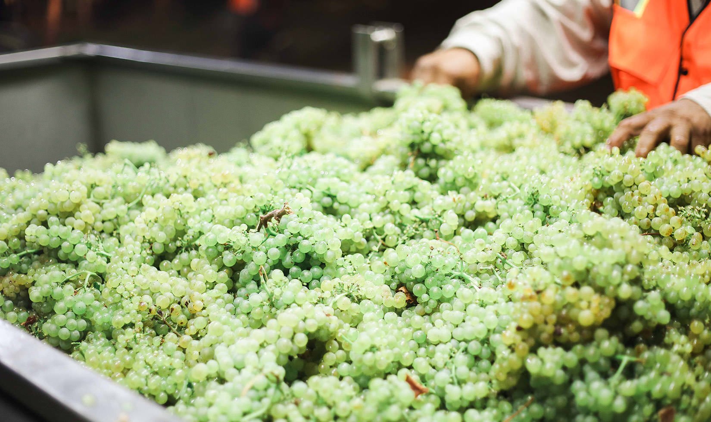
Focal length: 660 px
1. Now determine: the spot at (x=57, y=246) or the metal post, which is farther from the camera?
metal post
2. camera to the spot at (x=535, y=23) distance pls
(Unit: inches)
39.3
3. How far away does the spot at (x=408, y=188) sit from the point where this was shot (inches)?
26.1
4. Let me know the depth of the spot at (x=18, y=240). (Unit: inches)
24.4
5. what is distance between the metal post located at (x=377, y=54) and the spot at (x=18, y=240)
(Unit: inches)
24.6
